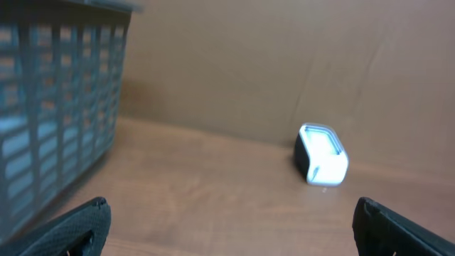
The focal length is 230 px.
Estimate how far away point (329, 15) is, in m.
0.526
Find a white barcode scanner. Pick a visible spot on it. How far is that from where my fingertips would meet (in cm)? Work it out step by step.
Where the fingertips would meet: at (226, 210), depth ≈ 9.5 cm
White barcode scanner: at (321, 159), depth ≈ 48.3 cm
Forward = object depth - fingertip depth = 48.3 - 9.5 = 38.8 cm
Right of the fingertips ≈ 19.6 cm
Down from the fingertips ≈ 3.1 cm
Distance = √(forward² + right² + down²) = √(38.8² + 19.6² + 3.1²) = 43.6 cm
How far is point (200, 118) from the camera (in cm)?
63.7
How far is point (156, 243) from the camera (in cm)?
29.7
